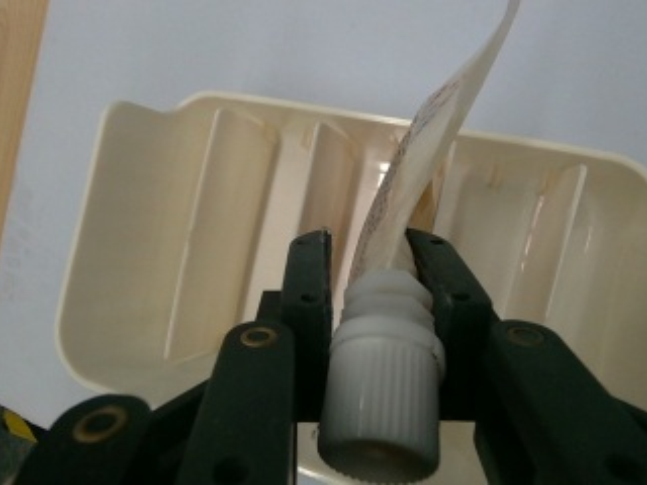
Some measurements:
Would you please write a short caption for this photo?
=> A dark robotic gripper holds a tube with a white cap over a cream divided tray.
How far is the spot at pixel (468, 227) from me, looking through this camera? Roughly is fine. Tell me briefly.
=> The camera is 0.23 meters from the spot at pixel (468, 227).
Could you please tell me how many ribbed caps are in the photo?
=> There is one ribbed cap in the photo.
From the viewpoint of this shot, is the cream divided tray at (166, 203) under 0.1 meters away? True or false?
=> False
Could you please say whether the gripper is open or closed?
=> Closed around a tube
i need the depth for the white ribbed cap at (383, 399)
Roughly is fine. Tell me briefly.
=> 0.07 meters.
